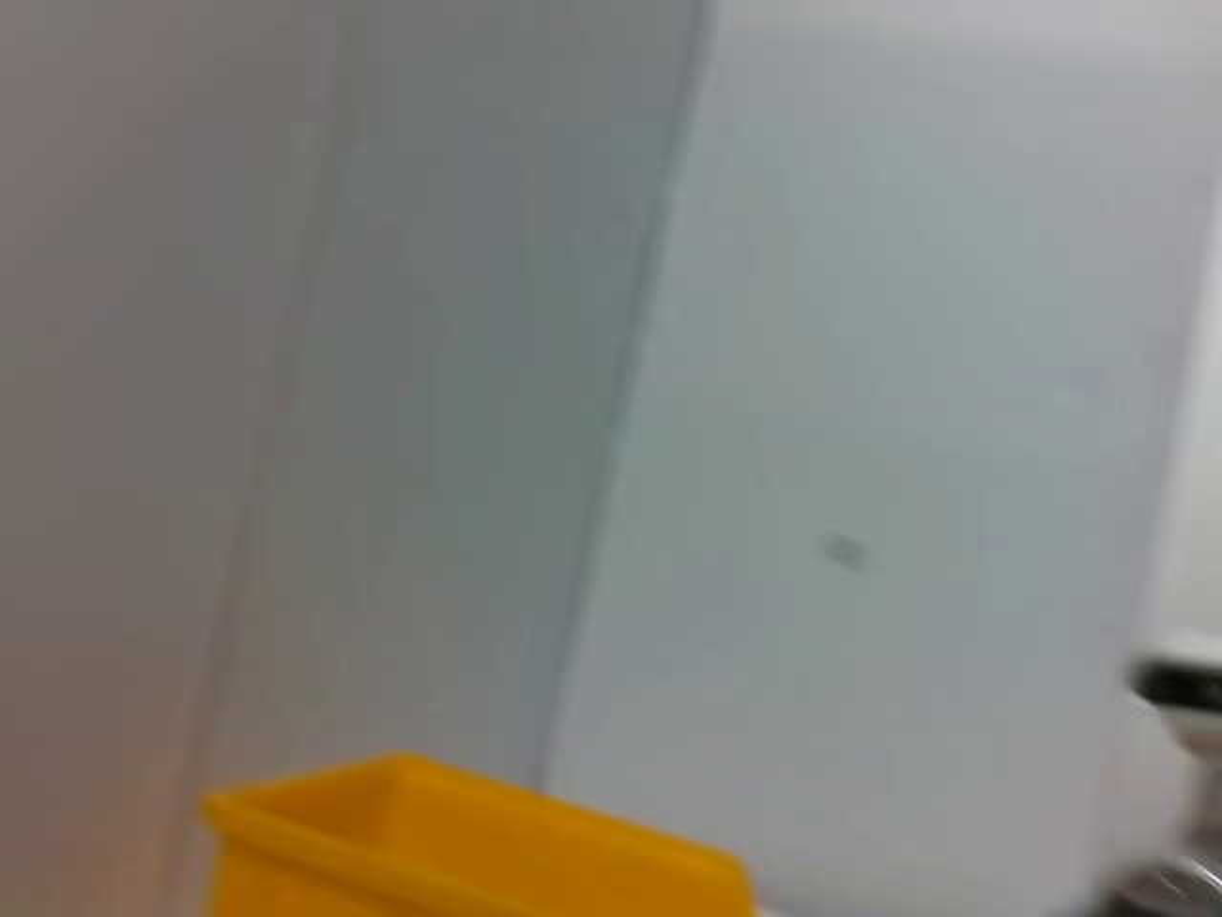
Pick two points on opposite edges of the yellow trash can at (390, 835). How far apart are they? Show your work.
Physical size ≈ 18.9 cm
Opposite edges: (220, 835), (665, 835)
Size in pixels = 665 − 220 = 445 px
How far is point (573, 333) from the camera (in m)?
0.90
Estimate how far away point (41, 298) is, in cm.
44.6
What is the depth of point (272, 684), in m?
0.62
